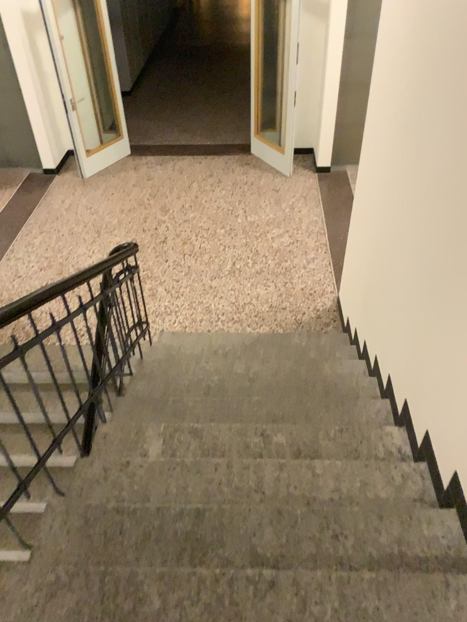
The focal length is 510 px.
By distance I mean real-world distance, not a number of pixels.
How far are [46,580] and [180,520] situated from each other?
502mm

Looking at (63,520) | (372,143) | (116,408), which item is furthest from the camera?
(372,143)

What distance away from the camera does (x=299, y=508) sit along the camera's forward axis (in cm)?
202

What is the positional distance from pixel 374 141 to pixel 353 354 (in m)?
1.47

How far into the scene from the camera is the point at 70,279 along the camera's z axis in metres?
2.42

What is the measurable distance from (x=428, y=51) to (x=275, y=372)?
1.99m

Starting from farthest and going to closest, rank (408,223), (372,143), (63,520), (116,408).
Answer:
(372,143)
(116,408)
(408,223)
(63,520)

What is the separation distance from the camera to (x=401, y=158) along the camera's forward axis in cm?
270

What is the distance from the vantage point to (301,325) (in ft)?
14.3

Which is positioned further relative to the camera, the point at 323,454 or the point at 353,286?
the point at 353,286

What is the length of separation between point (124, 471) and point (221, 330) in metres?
2.03

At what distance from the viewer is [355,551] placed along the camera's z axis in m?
1.78

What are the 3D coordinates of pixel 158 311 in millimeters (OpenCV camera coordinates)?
(-660, 59, 4562)

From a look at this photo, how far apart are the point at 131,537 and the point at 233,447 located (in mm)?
716

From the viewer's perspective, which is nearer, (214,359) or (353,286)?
(214,359)

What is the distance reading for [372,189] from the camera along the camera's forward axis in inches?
134

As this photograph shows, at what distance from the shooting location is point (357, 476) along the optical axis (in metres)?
2.23

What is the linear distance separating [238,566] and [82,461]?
99 centimetres

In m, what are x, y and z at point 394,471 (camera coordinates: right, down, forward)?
(0.71, 0.74, 2.28)

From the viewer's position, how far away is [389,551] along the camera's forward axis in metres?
1.78

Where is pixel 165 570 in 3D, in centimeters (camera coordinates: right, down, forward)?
(-22, 87, 168)

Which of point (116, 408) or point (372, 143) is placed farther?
point (372, 143)

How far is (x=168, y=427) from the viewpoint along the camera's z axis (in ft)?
8.64
